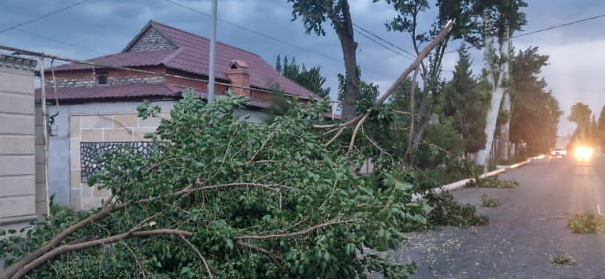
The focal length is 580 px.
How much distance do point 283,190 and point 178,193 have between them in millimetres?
1001

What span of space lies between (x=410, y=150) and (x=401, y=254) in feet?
6.14

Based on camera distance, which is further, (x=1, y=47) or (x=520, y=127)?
(x=520, y=127)

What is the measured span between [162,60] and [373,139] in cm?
1157

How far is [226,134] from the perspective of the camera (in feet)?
20.7

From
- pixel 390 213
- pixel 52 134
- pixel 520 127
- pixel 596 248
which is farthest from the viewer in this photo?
pixel 520 127

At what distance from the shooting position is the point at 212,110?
6.71 metres

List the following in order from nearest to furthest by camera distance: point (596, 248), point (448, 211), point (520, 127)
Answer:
point (596, 248) < point (448, 211) < point (520, 127)

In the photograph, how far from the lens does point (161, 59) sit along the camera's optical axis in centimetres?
1904

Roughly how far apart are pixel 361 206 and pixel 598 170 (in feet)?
124

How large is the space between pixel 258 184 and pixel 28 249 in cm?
239

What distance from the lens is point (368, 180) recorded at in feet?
21.2

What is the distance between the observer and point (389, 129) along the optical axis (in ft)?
30.6

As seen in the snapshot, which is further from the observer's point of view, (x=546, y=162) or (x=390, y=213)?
(x=546, y=162)

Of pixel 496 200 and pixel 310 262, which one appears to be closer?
pixel 310 262

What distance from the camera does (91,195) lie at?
16534 mm

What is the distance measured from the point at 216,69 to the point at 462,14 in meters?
9.38

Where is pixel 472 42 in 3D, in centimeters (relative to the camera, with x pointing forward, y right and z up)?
(1737, 512, 292)

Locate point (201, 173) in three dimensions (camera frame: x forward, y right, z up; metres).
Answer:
(5.68, -0.96, -0.33)

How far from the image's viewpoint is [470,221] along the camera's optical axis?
40.1 feet

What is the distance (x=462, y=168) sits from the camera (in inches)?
497

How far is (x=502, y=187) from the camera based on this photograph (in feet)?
77.4

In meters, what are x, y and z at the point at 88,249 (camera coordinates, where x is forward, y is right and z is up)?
(5.39, -1.92, -1.00)
